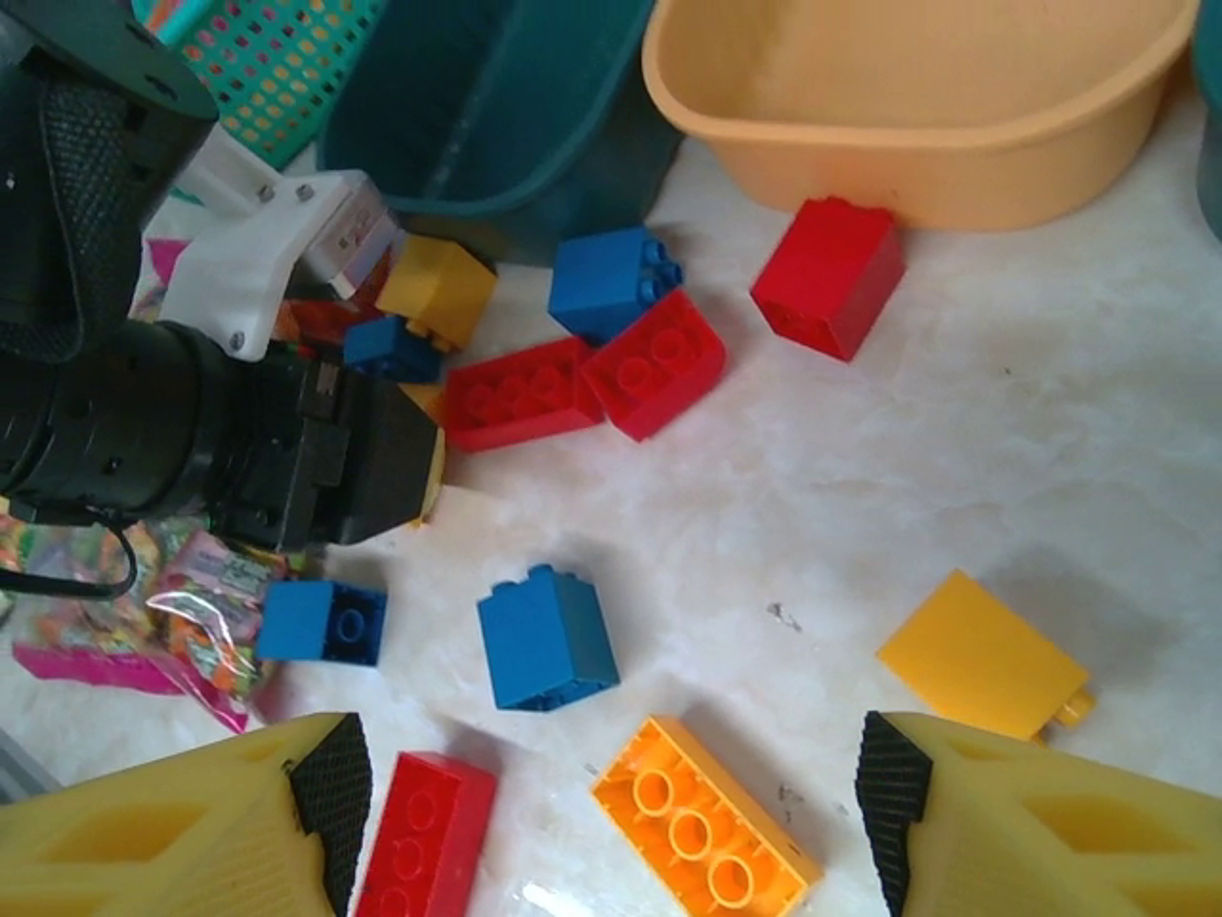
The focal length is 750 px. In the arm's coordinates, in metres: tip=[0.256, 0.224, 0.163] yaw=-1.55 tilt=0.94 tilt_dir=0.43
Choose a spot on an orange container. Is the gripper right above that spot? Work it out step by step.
Orange container: at (944, 113)
Where the gripper would land: (867, 760)
Gap right in the image ≈ 0.056 m
Gap up in the image ≈ 0.215 m
Image right, in the arm's axes = (cos(yaw), sin(yaw)) = (cos(-1.55), sin(-1.55)) = (0.021, -1.000)
Image up, in the arm's axes = (-sin(yaw), cos(yaw)) = (1.000, 0.021)
Move = gap right · image right + gap up · image up = 0.056 · (0.021, -1.000) + 0.215 · (1.000, 0.021) = (0.216, -0.051) m
Goal = tip + move = (0.256, 0.224) + (0.216, -0.051) = (0.472, 0.173) m
Distance to move = √(0.216² + (-0.051)²) = 0.222 m
Lined up (within 0.02 m)? 0.222 ≥ 0.02, so no
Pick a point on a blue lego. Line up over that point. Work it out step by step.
Blue lego: at (541, 621)
Where the gripper would land: (867, 760)
Gap right in the image ≈ -0.093 m
Gap up in the image ≈ 0.044 m
Image right, in the arm's axes = (cos(yaw), sin(yaw)) = (cos(-1.55), sin(-1.55)) = (0.021, -1.000)
Image up, in the arm's axes = (-sin(yaw), cos(yaw)) = (1.000, 0.021)
Move = gap right · image right + gap up · image up = -0.093 · (0.021, -1.000) + 0.044 · (1.000, 0.021) = (0.042, 0.094) m
Goal = tip + move = (0.256, 0.224) + (0.042, 0.094) = (0.298, 0.318) m
Distance to move = √(0.042² + 0.094²) = 0.103 m
Lined up before moving (within 0.02 m)? 0.103 ≥ 0.02, so no
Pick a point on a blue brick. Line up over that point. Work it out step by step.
Blue brick: at (316, 621)
Where the gripper would land: (867, 760)
Gap right in the image ≈ -0.200 m
Gap up in the image ≈ 0.053 m
Image right, in the arm's axes = (cos(yaw), sin(yaw)) = (cos(-1.55), sin(-1.55)) = (0.021, -1.000)
Image up, in the arm's axes = (-sin(yaw), cos(yaw)) = (1.000, 0.021)
Move = gap right · image right + gap up · image up = -0.200 · (0.021, -1.000) + 0.053 · (1.000, 0.021) = (0.049, 0.201) m
Goal = tip + move = (0.256, 0.224) + (0.049, 0.201) = (0.305, 0.425) m
Distance to move = √(0.049² + 0.201²) = 0.207 m
Lined up before moving (within 0.02 m)? 0.207 ≥ 0.02, so no
